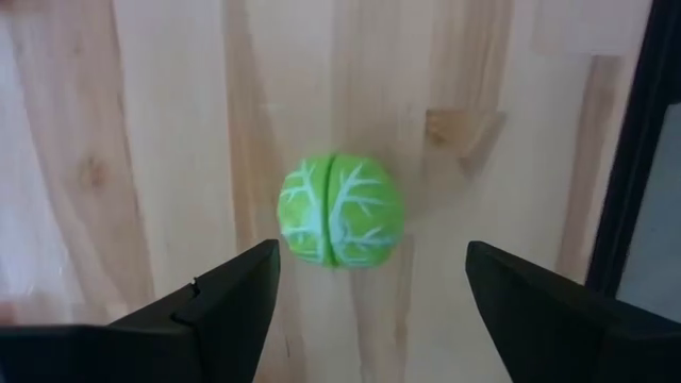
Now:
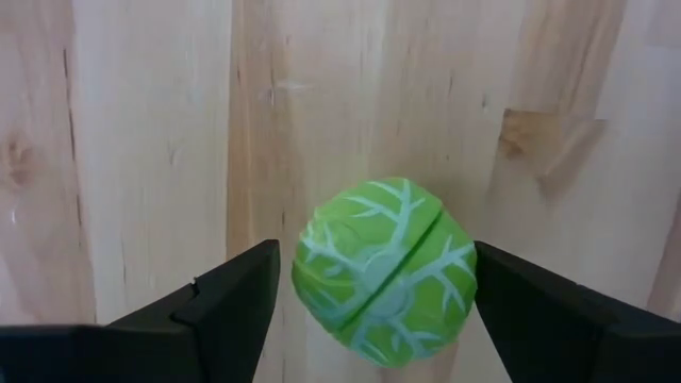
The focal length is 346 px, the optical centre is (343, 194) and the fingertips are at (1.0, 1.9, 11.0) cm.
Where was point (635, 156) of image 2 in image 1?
[534, 137]
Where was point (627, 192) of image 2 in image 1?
[531, 165]
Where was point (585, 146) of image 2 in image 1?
[493, 132]
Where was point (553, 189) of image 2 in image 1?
[471, 167]
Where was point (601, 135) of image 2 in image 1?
[504, 123]
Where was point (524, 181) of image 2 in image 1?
[448, 162]
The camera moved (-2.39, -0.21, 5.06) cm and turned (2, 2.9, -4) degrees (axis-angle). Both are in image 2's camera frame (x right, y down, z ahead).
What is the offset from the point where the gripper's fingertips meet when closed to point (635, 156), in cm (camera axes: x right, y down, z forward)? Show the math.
Match in image 1: (534, 137)
Lens distortion: small
With the camera's turn undone = (534, 137) rotated by (-2, -2.9, 4) degrees = (514, 163)
Parallax in x = 514 - 635 = -121 px
Pixels from centre = 514 - 343 = 171 px
Depth = (focal length × move right - pixels from centre × move ahead) / parallax = (346 × (-2.39) - 171 × 5.06) / (-121) = (-826.94 - 865.26) / (-121) = -1692.2 / (-121) = 14.0 cm
Right of the camera ≈ 12.0 cm
Down from the camera ≈ -1.6 cm
Offset = (right, down, depth) - fingertips = (12.0, -1.6, 14.0) - (1.0, 1.9, 11.0) = (11.0, -3.5, 3.0) cm
Would closing now pinch that exact spot? no
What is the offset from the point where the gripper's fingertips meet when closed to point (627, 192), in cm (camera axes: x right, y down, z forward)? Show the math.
Match in image 1: (531, 165)
Lens distortion: small
With the camera's turn undone = (531, 165) rotated by (-2, -2.9, 4) degrees = (510, 190)
Parallax in x = 510 - 627 = -117 px
Pixels from centre = 510 - 343 = 167 px
Depth = (focal length × move right - pixels from centre × move ahead) / parallax = (346 × (-2.39) - 167 × 5.06) / (-117) = (-826.94 - 845.02) / (-117) = -1671.96 / (-117) = 14.3 cm
Right of the camera ≈ 11.9 cm
Down from the camera ≈ -0.1 cm
Offset = (right, down, depth) - fingertips = (11.9, -0.1, 14.3) - (1.0, 1.9, 11.0) = (10.9, -2.0, 3.3) cm
Would closing now pinch that exact spot? no
